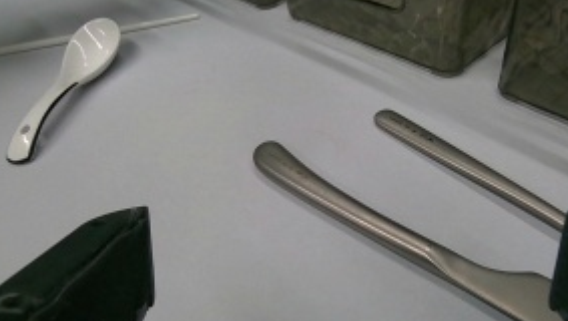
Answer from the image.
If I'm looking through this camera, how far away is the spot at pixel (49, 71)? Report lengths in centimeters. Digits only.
35.0

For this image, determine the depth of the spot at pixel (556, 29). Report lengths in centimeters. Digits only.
18.8

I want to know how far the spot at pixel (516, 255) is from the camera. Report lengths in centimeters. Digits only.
15.9

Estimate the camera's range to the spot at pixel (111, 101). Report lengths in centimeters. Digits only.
29.9

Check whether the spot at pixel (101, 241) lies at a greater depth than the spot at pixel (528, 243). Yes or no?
no

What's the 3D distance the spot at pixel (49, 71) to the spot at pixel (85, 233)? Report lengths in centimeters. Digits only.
32.2

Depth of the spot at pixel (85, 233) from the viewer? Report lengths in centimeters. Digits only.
7.4

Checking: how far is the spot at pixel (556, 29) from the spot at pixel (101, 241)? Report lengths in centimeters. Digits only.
20.2

